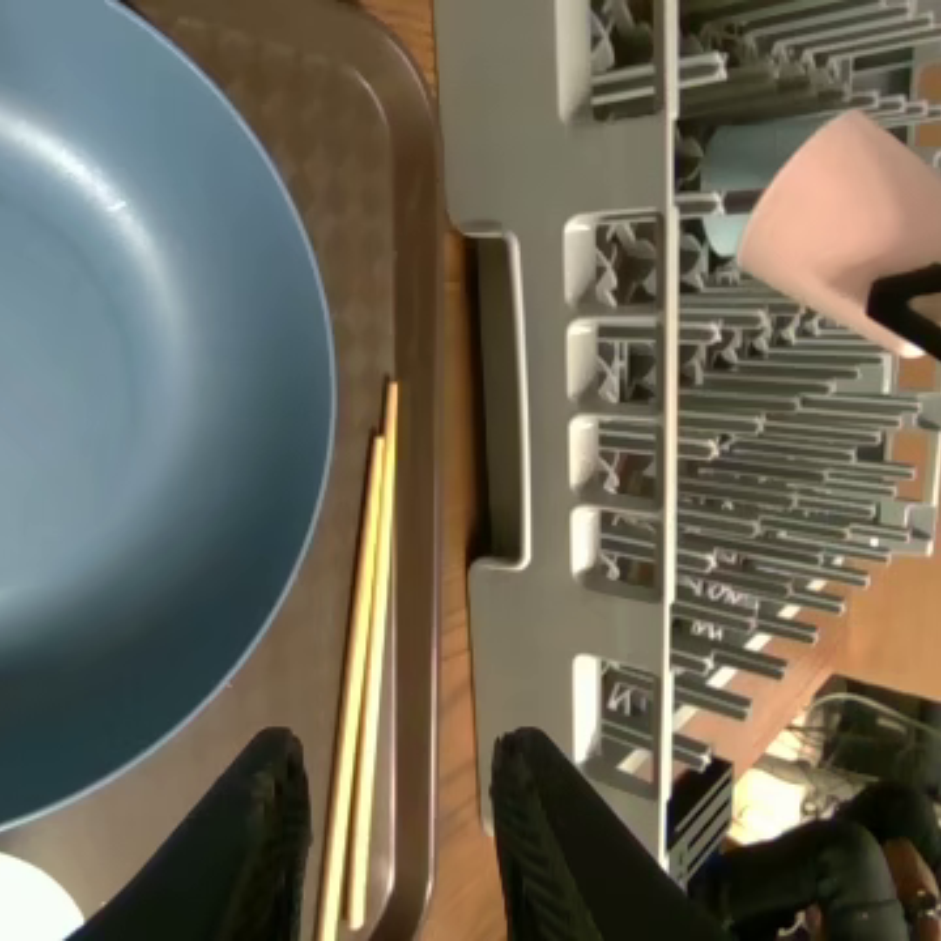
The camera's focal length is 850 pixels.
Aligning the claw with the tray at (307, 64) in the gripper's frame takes 3.4 cm to the left and 7.0 cm up.
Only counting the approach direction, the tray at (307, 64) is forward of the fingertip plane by 26.0 cm.
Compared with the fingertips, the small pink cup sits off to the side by 18.0 cm to the right.
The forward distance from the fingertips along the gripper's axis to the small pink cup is 27.3 cm.
